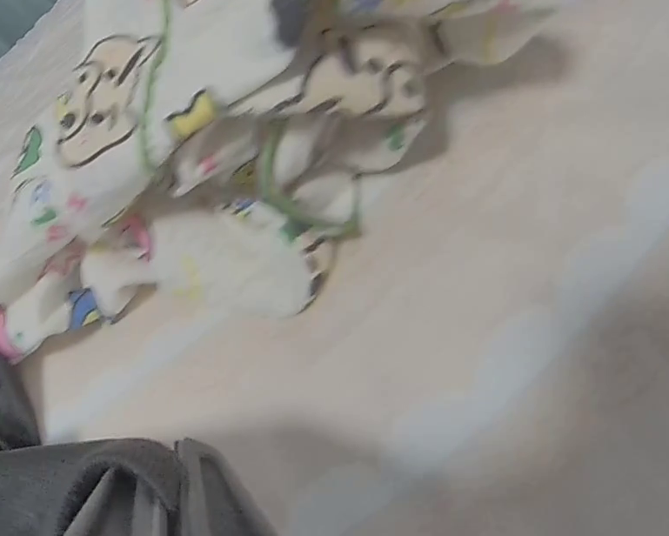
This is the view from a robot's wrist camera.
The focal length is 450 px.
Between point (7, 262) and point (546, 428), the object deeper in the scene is point (7, 262).
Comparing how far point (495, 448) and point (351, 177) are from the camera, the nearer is point (495, 448).
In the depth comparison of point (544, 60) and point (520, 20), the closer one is point (520, 20).
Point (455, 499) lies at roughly 103 mm from the camera.
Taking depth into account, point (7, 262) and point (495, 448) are 174 mm apart.
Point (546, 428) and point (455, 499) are 25 mm apart.
